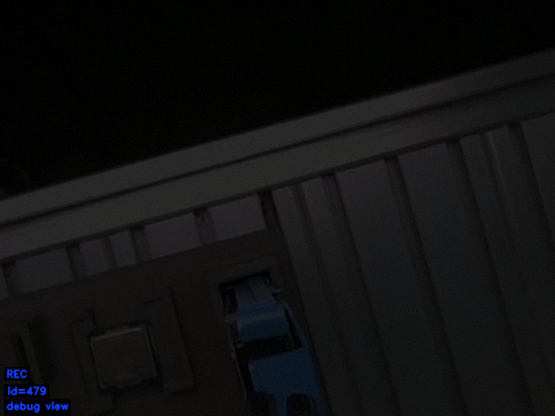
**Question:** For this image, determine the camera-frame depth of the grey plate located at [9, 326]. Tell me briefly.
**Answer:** That's 12.9in.

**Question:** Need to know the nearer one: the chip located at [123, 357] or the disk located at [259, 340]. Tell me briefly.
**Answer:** The nearer one is the disk.

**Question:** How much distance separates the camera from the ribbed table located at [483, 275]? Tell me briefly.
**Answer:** It's roughly 14.3in from the lens.

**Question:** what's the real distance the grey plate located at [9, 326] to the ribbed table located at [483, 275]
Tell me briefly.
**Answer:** Straight line: 11.1in.

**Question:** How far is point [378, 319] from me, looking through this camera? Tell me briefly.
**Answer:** Roughly 14.0in from the viewpoint.

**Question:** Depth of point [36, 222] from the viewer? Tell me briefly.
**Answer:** Close to 13.4in.

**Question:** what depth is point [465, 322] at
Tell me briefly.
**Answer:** Maybe 14.2in.

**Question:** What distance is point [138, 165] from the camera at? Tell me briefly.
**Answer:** 13.6in or so.

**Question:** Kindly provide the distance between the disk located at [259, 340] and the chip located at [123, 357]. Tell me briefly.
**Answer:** 6.3in or so.

